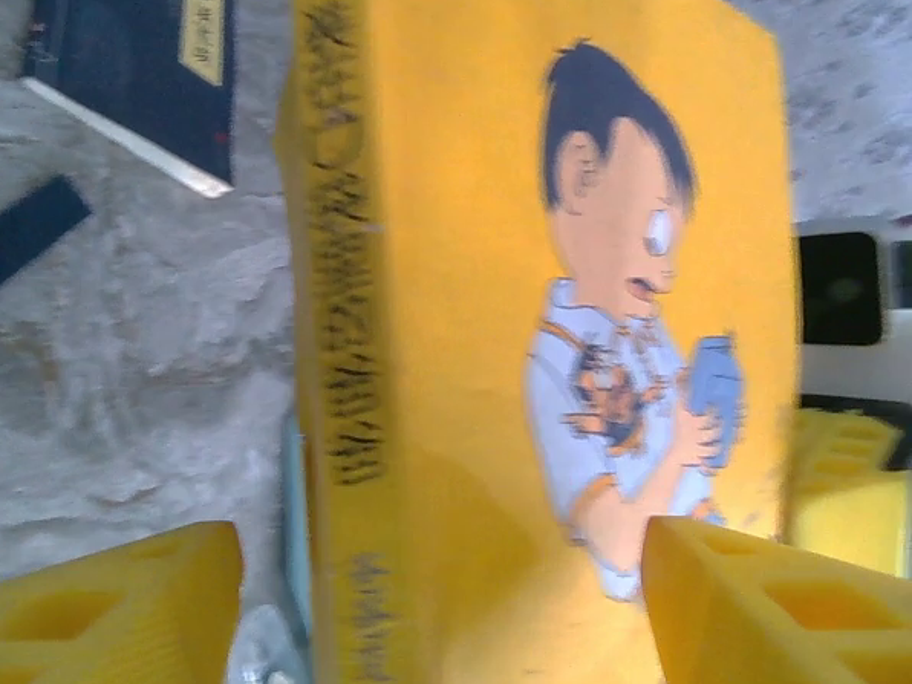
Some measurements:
If the navy book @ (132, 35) gets towed away from the middle of the image, which side goes last, right or left?
right
For the longest reach from an image edge to the navy book, should the arm enter from the right or left edge?
right
